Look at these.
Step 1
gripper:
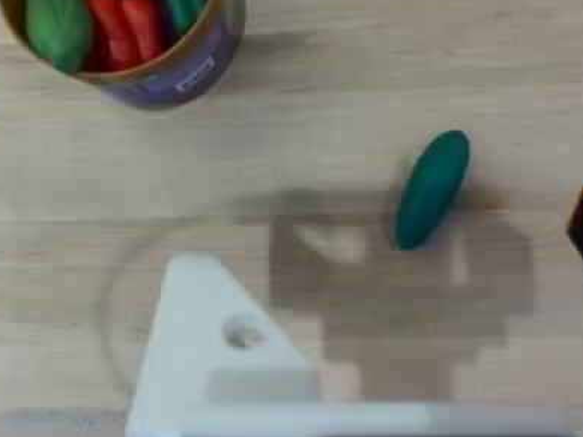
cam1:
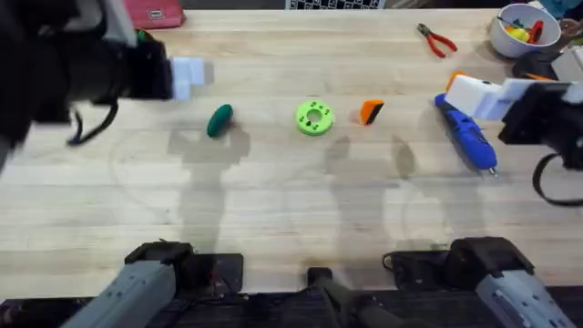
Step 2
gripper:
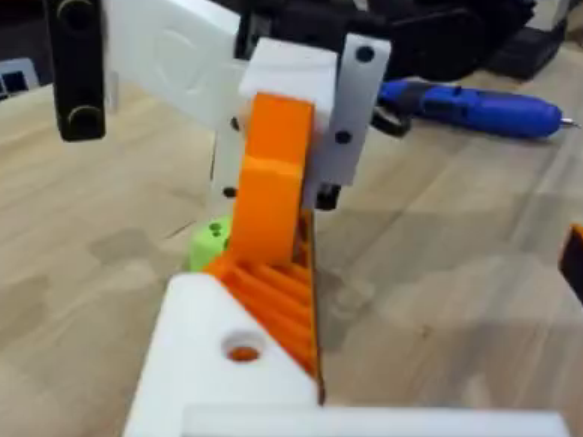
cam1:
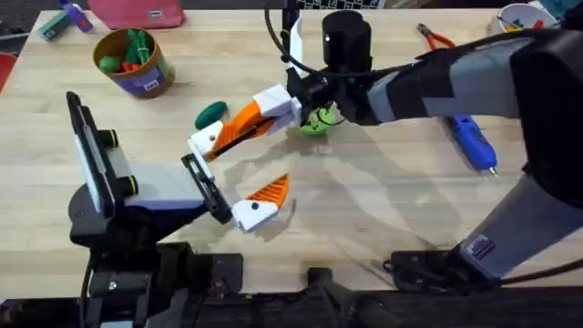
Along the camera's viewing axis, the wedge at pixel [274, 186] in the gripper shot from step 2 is 155 millimeters out.
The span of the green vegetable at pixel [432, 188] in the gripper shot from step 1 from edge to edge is 35 millimeters.
